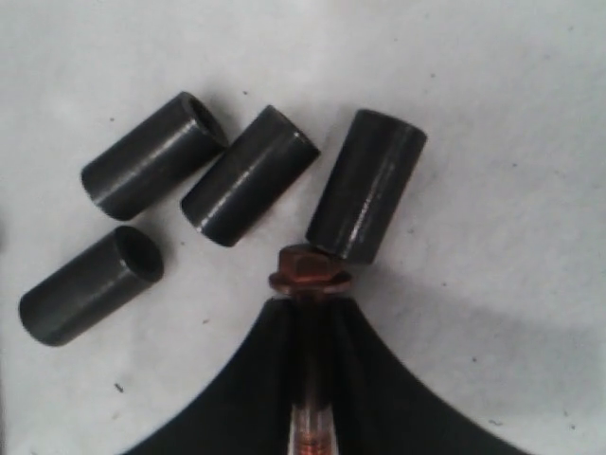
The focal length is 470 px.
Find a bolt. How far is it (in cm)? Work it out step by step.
Location: (311, 273)
Endpoints: (276, 270), (346, 270)
Span in pixels = 346 - 276 = 70 px
Physical span ≈ 1.6 cm
Depth = focal length * physical span / span in pixels = 470 * 1.6 / 70 = 10.7 cm
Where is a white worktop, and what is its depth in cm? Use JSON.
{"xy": [511, 142], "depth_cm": 11.5}
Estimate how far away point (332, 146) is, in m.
0.121
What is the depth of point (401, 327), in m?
0.122
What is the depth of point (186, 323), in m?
0.131
